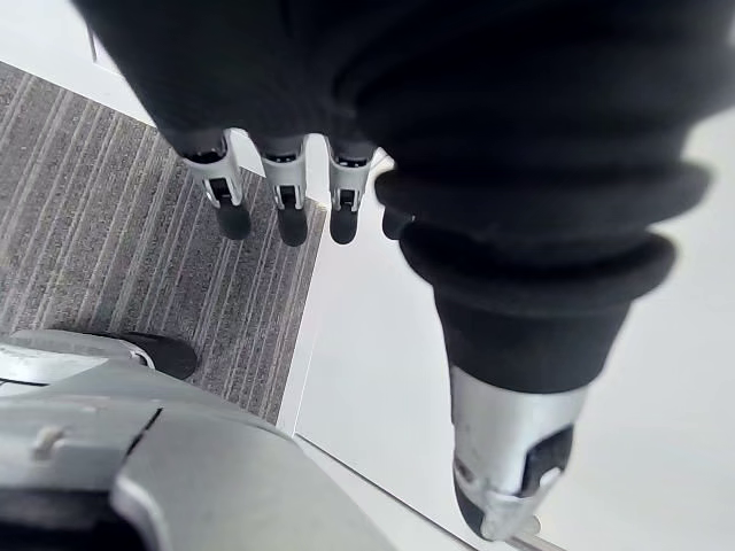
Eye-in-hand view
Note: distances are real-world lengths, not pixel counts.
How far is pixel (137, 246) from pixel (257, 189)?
20 centimetres.

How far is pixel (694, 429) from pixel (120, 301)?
61 centimetres.

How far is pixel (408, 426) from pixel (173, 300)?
41 centimetres.

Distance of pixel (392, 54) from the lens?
4 centimetres.

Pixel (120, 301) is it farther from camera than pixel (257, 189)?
No.

